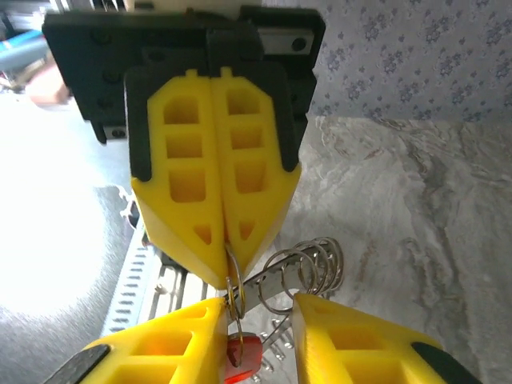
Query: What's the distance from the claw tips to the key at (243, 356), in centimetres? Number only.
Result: 1.4
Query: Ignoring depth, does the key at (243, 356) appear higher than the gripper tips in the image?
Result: no
